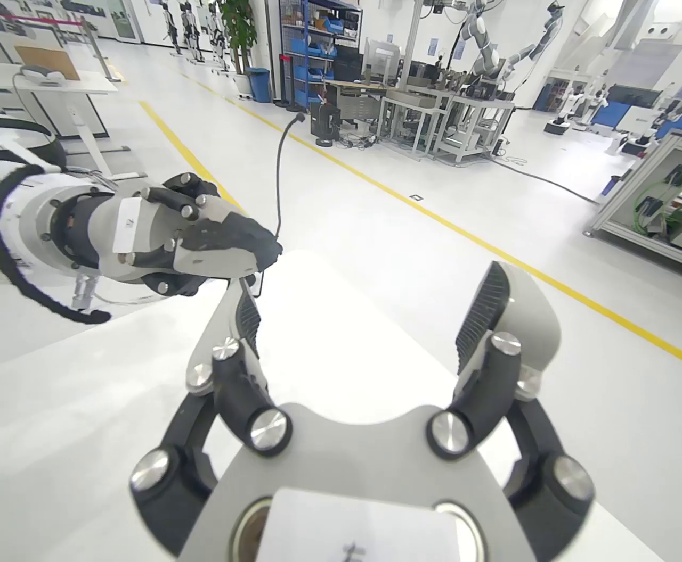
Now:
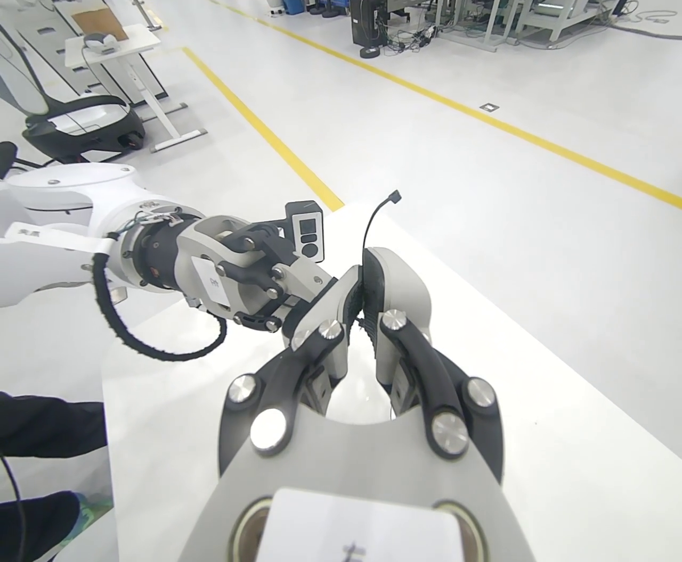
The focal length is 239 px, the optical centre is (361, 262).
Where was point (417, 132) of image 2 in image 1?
[360, 206]
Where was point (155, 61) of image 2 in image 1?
[104, 105]
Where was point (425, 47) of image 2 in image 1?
[369, 148]
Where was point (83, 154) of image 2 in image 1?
out of view
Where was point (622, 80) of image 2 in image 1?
[503, 194]
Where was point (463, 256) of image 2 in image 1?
[398, 315]
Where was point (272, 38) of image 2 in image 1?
[237, 114]
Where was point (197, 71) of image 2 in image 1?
[151, 122]
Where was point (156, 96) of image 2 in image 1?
[95, 134]
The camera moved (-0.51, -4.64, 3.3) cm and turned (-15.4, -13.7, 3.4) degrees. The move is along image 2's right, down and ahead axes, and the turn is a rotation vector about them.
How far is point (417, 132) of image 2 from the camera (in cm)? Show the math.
Same point in image 1: (360, 206)
Lens distortion: small
Corrected for the turn = (360, 206) rotated by (15.4, 13.7, -3.4) degrees = (416, 127)
Shift in y = 127 - 132 = -5 px, too small to triangulate
Depth ≈ 196.7 cm
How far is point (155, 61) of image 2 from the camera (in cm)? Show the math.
Same point in image 1: (104, 105)
Lens distortion: small
Corrected for the turn = (104, 105) rotated by (15.4, 13.7, -3.4) degrees = (157, 59)
Shift in x = 157 - 155 = 2 px, too small to triangulate
Depth ≈ 346.1 cm
